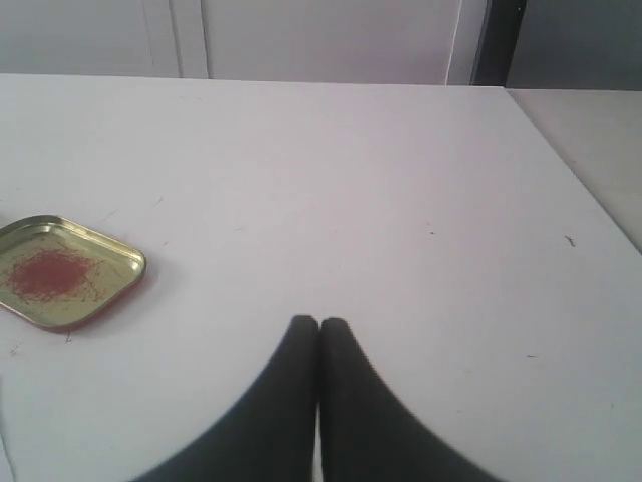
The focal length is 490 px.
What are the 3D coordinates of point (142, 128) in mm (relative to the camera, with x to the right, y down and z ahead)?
(-190, -99, 536)

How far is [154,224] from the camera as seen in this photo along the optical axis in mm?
401

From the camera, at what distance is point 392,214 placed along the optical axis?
0.42m

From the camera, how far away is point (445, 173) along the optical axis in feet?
1.57

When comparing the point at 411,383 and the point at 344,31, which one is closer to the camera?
the point at 411,383

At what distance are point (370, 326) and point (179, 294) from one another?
13.2 centimetres

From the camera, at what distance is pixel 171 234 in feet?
1.28

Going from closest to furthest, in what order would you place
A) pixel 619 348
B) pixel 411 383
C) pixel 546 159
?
pixel 411 383 < pixel 619 348 < pixel 546 159

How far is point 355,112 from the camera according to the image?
582mm

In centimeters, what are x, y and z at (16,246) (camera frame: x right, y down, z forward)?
(-22.8, 2.0, 37.5)

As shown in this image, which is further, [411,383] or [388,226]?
[388,226]

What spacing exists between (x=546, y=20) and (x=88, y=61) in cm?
76.7

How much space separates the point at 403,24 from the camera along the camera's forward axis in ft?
2.61

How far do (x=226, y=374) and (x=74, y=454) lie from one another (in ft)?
0.28

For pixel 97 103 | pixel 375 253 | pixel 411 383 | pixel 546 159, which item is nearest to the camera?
pixel 411 383

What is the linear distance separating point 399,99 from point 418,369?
0.40 m

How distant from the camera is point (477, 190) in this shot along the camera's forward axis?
0.46 meters

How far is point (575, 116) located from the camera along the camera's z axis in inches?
23.69

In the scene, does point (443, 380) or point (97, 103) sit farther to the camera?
point (97, 103)

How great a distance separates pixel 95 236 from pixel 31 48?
64.0cm

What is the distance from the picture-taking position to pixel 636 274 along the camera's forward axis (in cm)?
36.9

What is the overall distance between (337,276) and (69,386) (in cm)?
18.0

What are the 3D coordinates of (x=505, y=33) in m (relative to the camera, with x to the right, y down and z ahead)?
(0.296, -0.298, 0.797)
